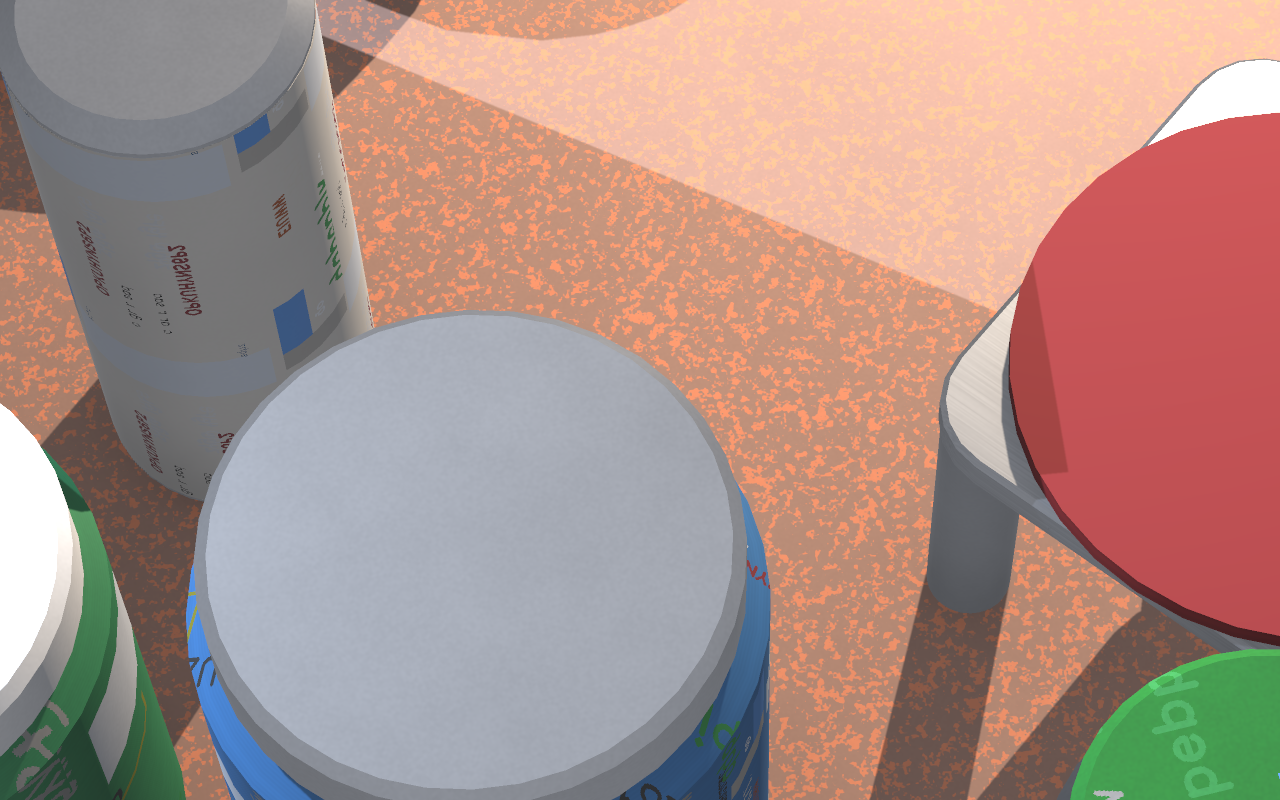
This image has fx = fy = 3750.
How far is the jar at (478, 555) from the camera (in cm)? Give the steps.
Physical size ≈ 8.5 cm
Endpoints: (194, 555), (764, 555)
Apparent size = 764 - 194 = 570 px
Distance = focal length × physical size / apparent size = 3750 × 8.5 / 570 = 55.9 cm
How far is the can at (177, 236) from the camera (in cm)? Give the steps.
Physical size ≈ 5.2 cm
Endpoints: (60, 258), (351, 206)
Apparent size = √((351 - 60)² + (258 - 206)²) = 296 px
Distance = focal length × physical size / apparent size = 3750 × 5.2 / 296 = 65.9 cm
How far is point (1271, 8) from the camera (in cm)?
76.9
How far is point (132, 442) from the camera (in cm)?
71.1
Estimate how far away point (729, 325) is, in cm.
73.7
